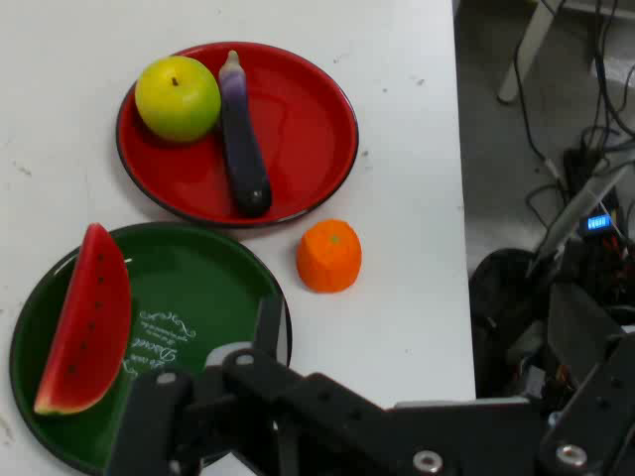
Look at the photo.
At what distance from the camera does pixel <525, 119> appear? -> 145.3 cm
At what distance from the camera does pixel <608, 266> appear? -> 93.4 cm
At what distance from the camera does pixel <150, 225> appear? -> 53.8 cm
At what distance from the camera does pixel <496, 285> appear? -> 101.8 cm
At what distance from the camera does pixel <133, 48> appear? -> 68.4 cm
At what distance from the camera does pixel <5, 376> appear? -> 49.0 cm
